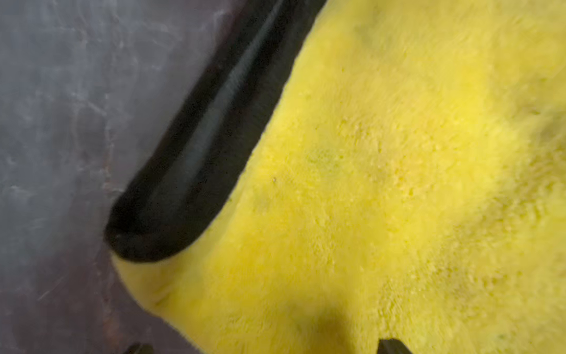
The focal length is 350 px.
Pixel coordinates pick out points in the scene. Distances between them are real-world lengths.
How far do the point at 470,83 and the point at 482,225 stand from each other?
1.66 inches

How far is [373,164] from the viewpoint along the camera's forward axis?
122 mm

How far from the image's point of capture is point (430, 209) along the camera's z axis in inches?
4.68

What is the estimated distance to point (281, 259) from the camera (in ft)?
0.435

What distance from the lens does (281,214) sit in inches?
5.23

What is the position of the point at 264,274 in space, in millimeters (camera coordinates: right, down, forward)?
(-7, 34, 134)

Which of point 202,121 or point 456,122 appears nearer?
point 456,122

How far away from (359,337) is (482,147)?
7.1 cm

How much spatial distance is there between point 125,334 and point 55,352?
4.6 cm

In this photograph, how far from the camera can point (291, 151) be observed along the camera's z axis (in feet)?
0.431

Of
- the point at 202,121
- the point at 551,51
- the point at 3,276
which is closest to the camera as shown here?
the point at 551,51

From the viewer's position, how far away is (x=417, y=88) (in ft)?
0.383

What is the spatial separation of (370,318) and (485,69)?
8.5 cm

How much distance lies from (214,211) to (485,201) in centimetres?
9.4

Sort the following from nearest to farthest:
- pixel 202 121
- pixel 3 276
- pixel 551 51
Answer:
pixel 551 51
pixel 202 121
pixel 3 276

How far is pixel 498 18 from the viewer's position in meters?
0.111

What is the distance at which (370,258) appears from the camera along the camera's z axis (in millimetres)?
125

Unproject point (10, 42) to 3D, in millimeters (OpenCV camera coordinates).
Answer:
(-138, -64, 168)

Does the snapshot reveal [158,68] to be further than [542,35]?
Yes

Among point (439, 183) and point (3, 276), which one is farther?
point (3, 276)

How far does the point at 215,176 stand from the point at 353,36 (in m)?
0.072

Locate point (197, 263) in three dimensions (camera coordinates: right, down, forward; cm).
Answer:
(-3.4, 3.2, 14.0)

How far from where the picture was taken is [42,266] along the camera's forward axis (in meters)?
0.173
